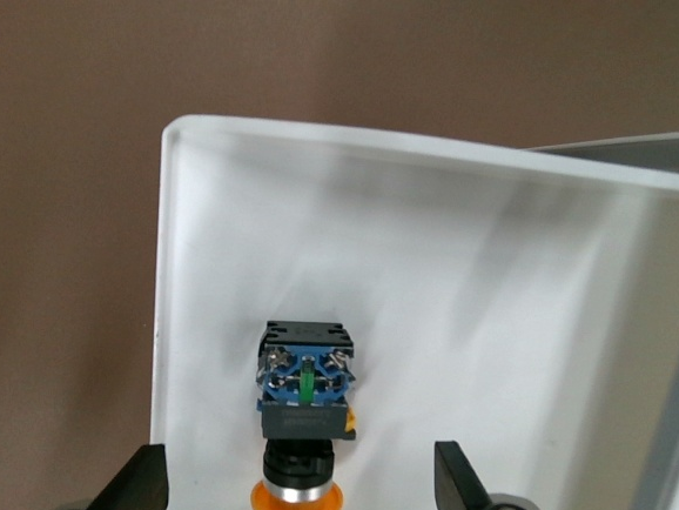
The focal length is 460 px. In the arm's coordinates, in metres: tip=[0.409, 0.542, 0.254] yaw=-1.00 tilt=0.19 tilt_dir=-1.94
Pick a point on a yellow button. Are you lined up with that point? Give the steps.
Yellow button: at (304, 435)
Where the gripper would land: (297, 418)
Offset right in the picture ≈ 0.003 m
Offset up in the picture ≈ -0.009 m
Picture right, in the arm's axes = (cos(yaw), sin(yaw)) = (cos(-1.00), sin(-1.00)) = (0.540, -0.841)
Picture up, in the arm's axes = (-sin(yaw), cos(yaw)) = (0.841, 0.540)
Move = offset right × picture right + offset up × picture up = 0.003 × (0.540, -0.841) + (-0.009) × (0.841, 0.540) = (-0.006, -0.007) m
New position = tip + move = (0.409, 0.542) + (-0.006, -0.007) = (0.403, 0.535) m
Length of the move = √((-0.006)² + (-0.007)²) = 0.009 m
Lined up (within 0.02 m)? 0.009 < 0.02, so yes
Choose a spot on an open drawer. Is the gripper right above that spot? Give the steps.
Open drawer: at (445, 294)
Where the gripper would land: (297, 418)
Offset right in the picture ≈ 0.068 m
Offset up in the picture ≈ 0.042 m
Picture right, in the arm's axes = (cos(yaw), sin(yaw)) = (cos(-1.00), sin(-1.00)) = (0.540, -0.841)
Picture up, in the arm's axes = (-sin(yaw), cos(yaw)) = (0.841, 0.540)
Move = offset right × picture right + offset up × picture up = 0.068 × (0.540, -0.841) + 0.042 × (0.841, 0.540) = (0.072, -0.035) m
New position = tip + move = (0.409, 0.542) + (0.072, -0.035) = (0.481, 0.507) m
Length of the move = √(0.072² + (-0.035)²) = 0.080 m
Lined up (within 0.02 m)? 0.080 ≥ 0.02, so no
